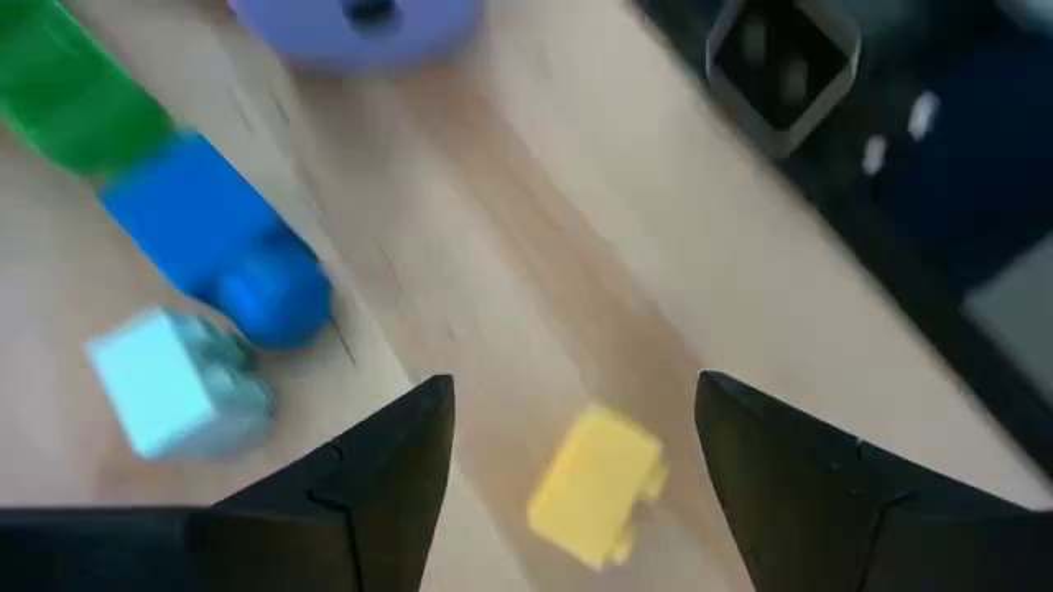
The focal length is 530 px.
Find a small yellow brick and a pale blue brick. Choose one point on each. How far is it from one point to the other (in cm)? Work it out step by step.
Small yellow brick: at (596, 482), depth ≈ 12.0 cm
Pale blue brick: at (173, 382), depth ≈ 12.5 cm
Offset across the image ≈ 10.2 cm
Depth offset = 12.5 − 12.0 = 0.5 cm
Straight-line distance = √(offset across the image² + depth offset²) = √(10.2² + 0.5²) = 10.2 cm
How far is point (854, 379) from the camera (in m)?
0.160
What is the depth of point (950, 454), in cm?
15.4
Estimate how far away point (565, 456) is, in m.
0.125
